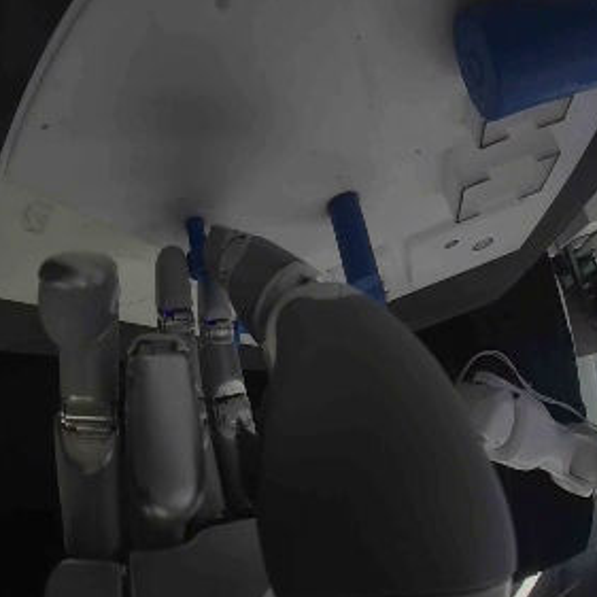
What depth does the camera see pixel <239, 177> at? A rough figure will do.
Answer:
Somewhere near 11 cm.
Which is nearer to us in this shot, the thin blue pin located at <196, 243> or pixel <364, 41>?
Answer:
Pixel <364, 41> is the nearer one.
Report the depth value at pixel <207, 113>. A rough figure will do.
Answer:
8 cm, roughly.
